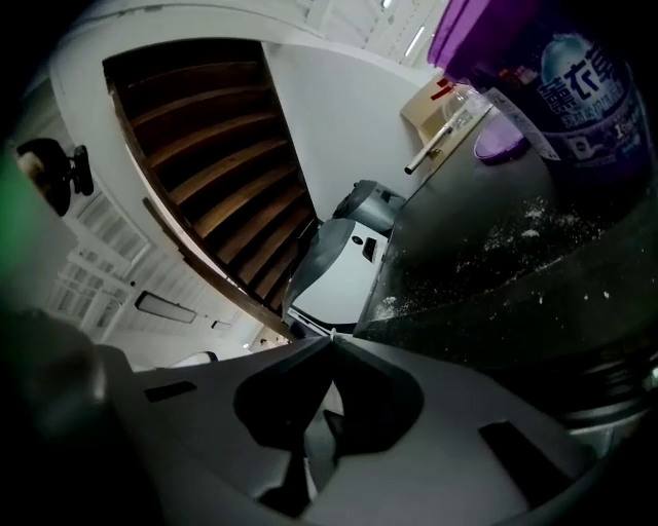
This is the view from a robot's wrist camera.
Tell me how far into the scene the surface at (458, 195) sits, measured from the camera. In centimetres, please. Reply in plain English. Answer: The estimated depth of the surface at (458, 195) from the camera is 23.5 centimetres.
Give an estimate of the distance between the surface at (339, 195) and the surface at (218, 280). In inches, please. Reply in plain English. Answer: distance from the surface at (339, 195) to the surface at (218, 280) is roughly 62.1 inches
